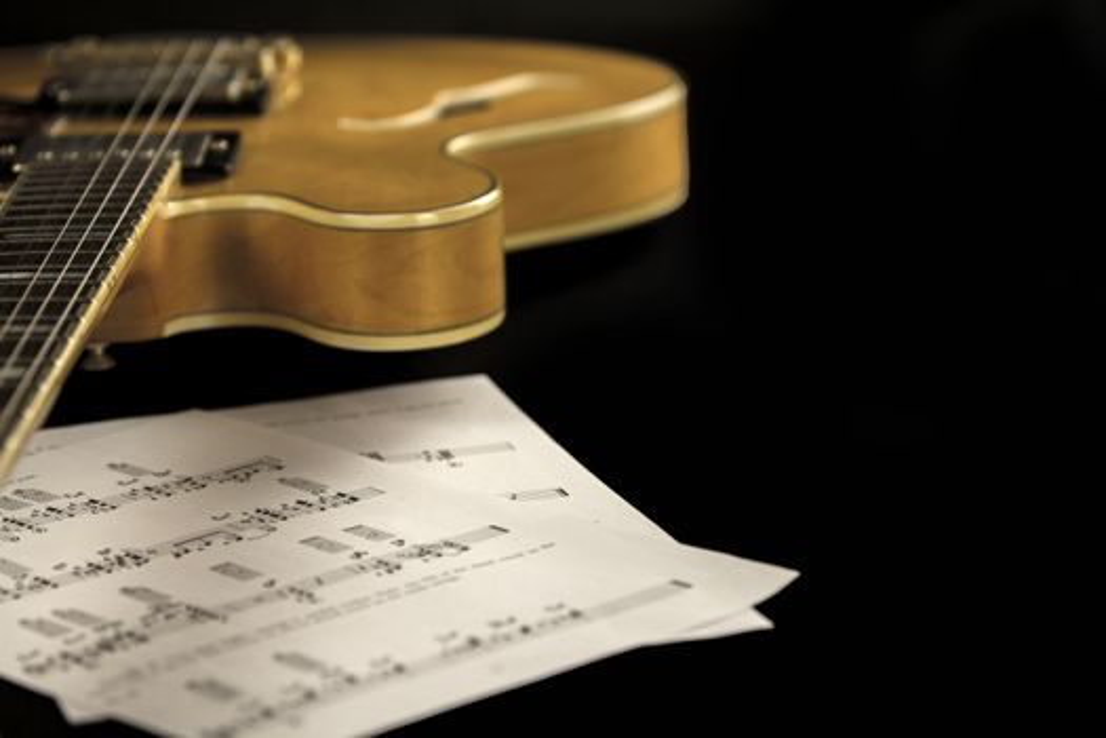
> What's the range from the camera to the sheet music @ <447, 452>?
The sheet music @ <447, 452> sits about 98.4 centimeters away.
